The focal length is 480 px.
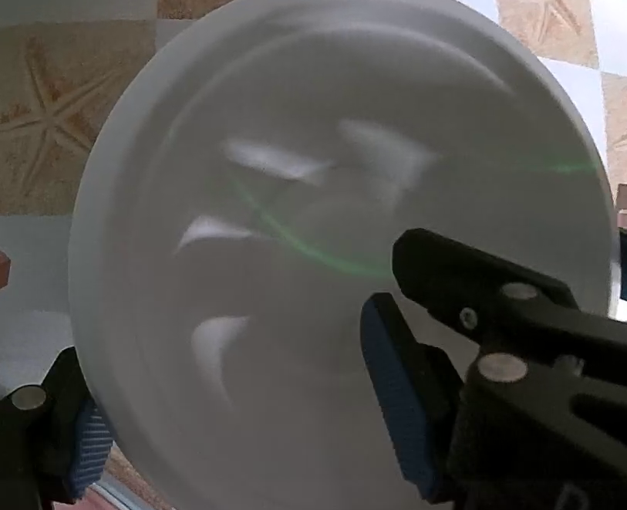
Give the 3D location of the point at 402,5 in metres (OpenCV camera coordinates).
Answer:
(0.020, -0.052, 0.090)

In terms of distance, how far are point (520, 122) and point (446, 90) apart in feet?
0.075

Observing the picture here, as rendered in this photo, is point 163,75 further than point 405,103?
No

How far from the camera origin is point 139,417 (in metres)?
0.082

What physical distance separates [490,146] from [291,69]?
56mm

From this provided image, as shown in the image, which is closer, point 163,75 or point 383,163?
point 163,75

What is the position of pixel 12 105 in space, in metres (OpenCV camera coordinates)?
(-0.090, -0.043, 0.117)

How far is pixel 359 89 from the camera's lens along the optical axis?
0.342 feet

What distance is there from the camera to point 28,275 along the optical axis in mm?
126

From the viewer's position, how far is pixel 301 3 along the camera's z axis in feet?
0.275

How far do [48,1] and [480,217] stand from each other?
5.65 inches

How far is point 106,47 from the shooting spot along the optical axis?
12.2 cm

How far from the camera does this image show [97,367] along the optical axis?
0.077m

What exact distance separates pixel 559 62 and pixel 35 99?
20.0 centimetres

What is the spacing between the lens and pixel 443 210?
12.4 cm

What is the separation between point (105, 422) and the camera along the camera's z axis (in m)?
0.079

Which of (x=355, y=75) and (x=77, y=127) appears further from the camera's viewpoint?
(x=77, y=127)
